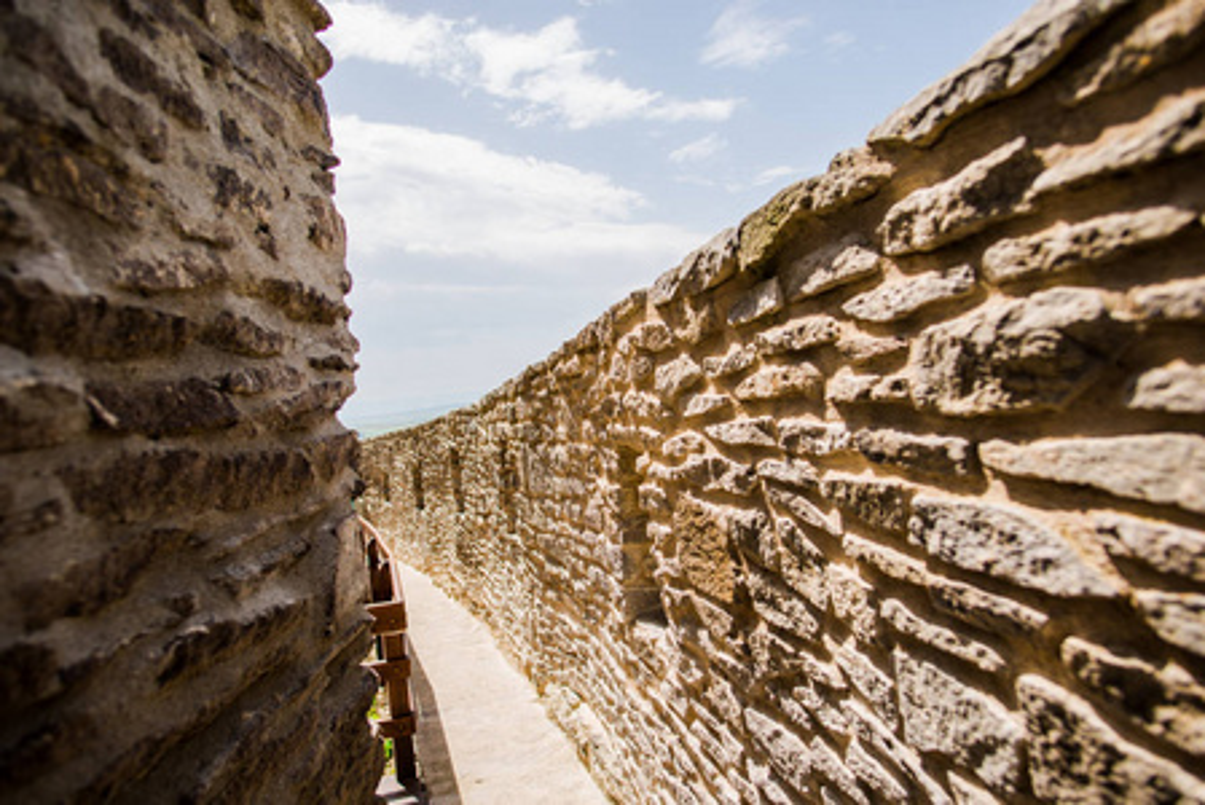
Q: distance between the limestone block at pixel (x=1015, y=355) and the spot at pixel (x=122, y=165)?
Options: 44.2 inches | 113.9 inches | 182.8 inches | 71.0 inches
44.2 inches
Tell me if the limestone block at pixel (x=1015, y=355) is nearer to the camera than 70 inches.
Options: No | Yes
Yes
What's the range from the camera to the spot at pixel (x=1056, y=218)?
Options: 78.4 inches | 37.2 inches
37.2 inches
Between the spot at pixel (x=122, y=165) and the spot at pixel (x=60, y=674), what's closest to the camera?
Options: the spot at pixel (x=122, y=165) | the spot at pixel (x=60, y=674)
the spot at pixel (x=60, y=674)
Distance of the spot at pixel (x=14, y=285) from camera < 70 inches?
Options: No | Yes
Yes
